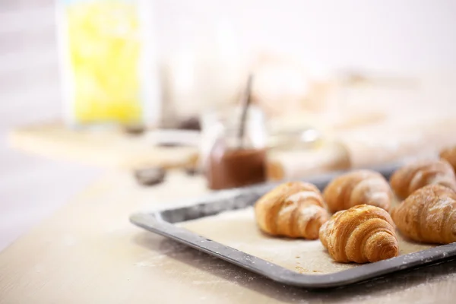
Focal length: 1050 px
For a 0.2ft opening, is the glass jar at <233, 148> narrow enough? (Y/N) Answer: N
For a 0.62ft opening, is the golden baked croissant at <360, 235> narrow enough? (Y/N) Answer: Y
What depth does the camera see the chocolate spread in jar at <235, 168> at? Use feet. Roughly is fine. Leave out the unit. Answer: 5
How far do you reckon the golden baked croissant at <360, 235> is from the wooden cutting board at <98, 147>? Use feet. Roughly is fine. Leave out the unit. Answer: 2
